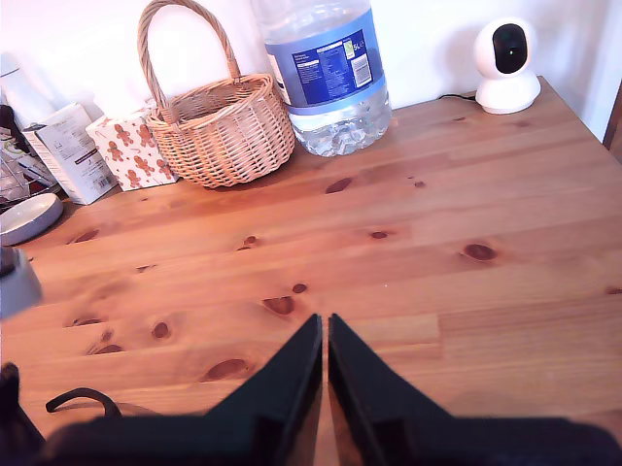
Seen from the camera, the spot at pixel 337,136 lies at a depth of twenty-five inches.
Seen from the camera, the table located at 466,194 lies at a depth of nineteen inches.
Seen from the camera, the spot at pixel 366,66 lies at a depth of twenty-three inches.
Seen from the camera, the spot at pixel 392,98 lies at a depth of twenty-eight inches.
